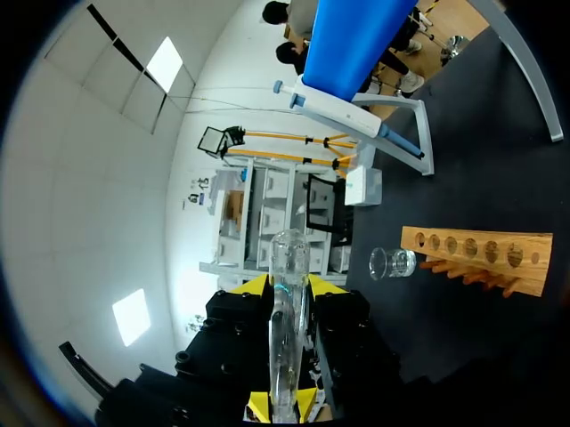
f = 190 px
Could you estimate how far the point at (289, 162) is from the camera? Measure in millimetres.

Roughly 1870 mm from the viewpoint.

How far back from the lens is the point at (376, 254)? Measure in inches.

Close to 13.3 in.

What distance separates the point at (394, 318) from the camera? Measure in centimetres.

Its depth is about 32.3 cm.

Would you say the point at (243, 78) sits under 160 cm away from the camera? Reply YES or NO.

NO.

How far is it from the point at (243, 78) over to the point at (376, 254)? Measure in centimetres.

I'd say 303.3 cm.

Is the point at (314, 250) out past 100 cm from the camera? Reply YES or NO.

YES.

